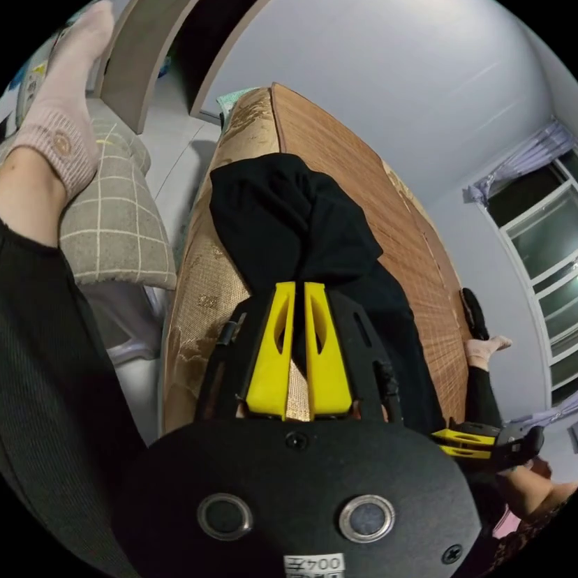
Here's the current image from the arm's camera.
From where the picture was taken, the point at (289, 186) is about 279 mm away.
Between the point at (232, 208) and the point at (449, 211), the greater distance from the camera belongs to the point at (449, 211).
The camera is separated from the point at (407, 220) by 859 mm.
Between the point at (458, 180) and the point at (176, 352), the lens is nearest to the point at (176, 352).
